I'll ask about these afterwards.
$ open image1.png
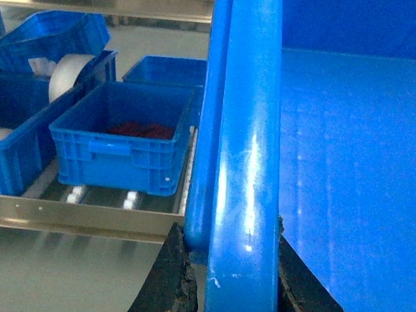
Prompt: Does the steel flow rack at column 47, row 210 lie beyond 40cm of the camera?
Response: Yes.

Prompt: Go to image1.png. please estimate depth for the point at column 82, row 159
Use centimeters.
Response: Seen from the camera, the point at column 82, row 159 lies at a depth of 83.2cm.

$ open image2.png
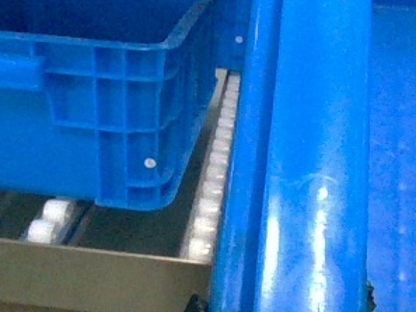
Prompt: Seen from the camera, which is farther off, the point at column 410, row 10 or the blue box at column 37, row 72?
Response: Comparing the point at column 410, row 10 with the blue box at column 37, row 72, the object at greater depth is the blue box at column 37, row 72.

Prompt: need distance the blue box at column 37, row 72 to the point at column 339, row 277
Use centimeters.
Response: The point at column 339, row 277 lies at a distance from the blue box at column 37, row 72 of about 42.8cm.

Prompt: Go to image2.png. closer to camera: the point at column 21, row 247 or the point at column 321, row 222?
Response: For the point at column 21, row 247 versus the point at column 321, row 222, closer to the camera is the point at column 321, row 222.

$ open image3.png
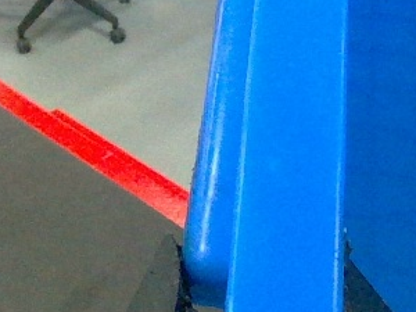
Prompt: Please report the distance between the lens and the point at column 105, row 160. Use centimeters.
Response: The point at column 105, row 160 lies at roughly 59.2cm from the camera.

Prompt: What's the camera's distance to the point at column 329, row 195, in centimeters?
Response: The distance from the camera to the point at column 329, row 195 is 7.8cm.

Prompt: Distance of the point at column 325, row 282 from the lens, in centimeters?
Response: Seen from the camera, the point at column 325, row 282 lies at a depth of 7.3cm.

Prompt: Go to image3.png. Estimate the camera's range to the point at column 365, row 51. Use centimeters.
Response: The point at column 365, row 51 lies at roughly 27.6cm from the camera.

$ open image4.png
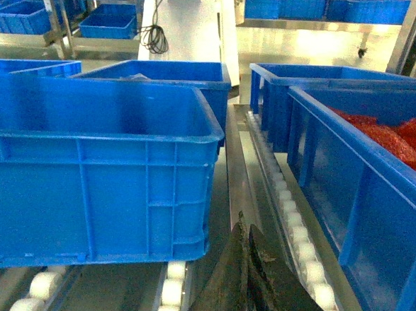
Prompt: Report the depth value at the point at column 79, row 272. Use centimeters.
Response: The distance between the lens and the point at column 79, row 272 is 36.1cm.

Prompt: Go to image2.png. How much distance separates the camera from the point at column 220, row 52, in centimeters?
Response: The point at column 220, row 52 is at a depth of 89.4cm.

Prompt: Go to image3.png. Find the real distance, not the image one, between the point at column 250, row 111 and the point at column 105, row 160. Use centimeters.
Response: Straight-line distance, the point at column 250, row 111 to the point at column 105, row 160: 52.1cm.

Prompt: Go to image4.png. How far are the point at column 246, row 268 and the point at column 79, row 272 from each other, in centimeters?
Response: In the real scene, the point at column 246, row 268 and the point at column 79, row 272 are separated by 35.6cm, point to point.

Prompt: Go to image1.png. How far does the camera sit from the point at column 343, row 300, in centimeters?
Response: The point at column 343, row 300 sits 21.4cm from the camera.

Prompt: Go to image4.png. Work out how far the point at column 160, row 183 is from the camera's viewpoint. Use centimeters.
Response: The camera depth at the point at column 160, row 183 is 29.8cm.

